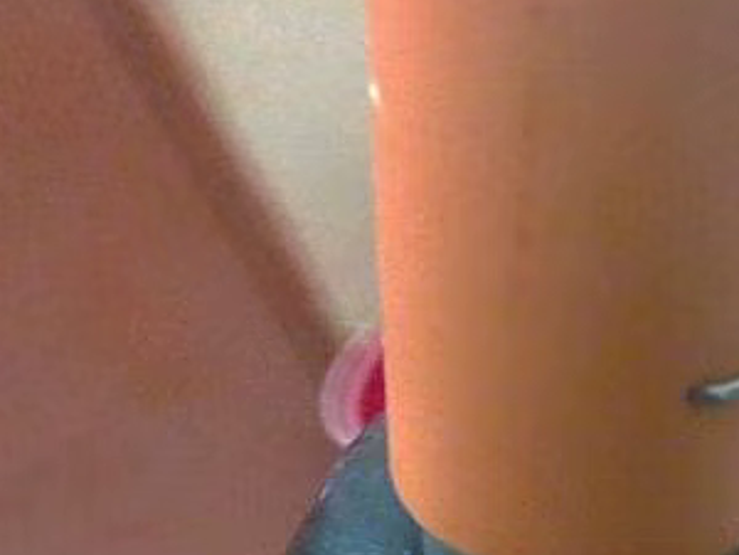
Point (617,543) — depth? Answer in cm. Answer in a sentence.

Point (617,543) has a depth from the camera of 5.4 centimetres.

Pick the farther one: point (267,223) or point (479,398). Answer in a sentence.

Ranking point (267,223) and point (479,398) by depth, the farther comes out as point (267,223).

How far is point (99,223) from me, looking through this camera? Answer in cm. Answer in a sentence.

The camera is separated from point (99,223) by 96.1 centimetres.

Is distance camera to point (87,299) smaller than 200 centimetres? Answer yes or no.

Yes.

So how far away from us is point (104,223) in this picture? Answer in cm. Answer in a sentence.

From the look of it, point (104,223) is 96.3 centimetres from the camera.

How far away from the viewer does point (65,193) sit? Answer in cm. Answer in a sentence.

Along the camera's viewing axis, point (65,193) is 94.6 centimetres out.

